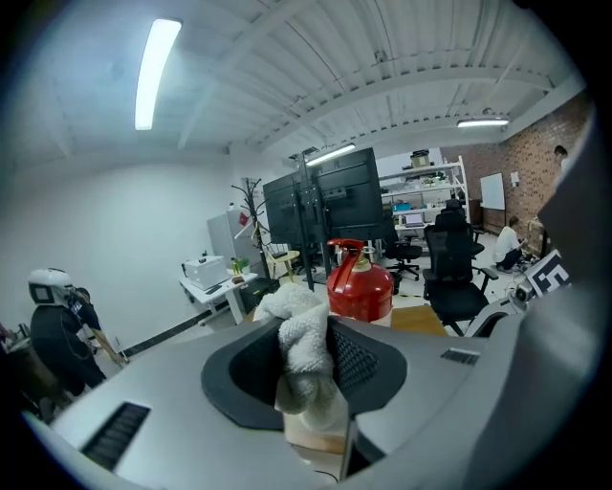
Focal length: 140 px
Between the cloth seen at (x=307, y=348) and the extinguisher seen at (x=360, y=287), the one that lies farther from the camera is the extinguisher.
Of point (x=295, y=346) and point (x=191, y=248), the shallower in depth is point (x=295, y=346).
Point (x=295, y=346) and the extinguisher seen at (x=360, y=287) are 0.18 m apart.
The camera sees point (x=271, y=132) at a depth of 2.35 m.
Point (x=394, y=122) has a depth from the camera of 2.21 m.
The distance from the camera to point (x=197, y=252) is 1.92 m.
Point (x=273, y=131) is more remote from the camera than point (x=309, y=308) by 2.24 m.
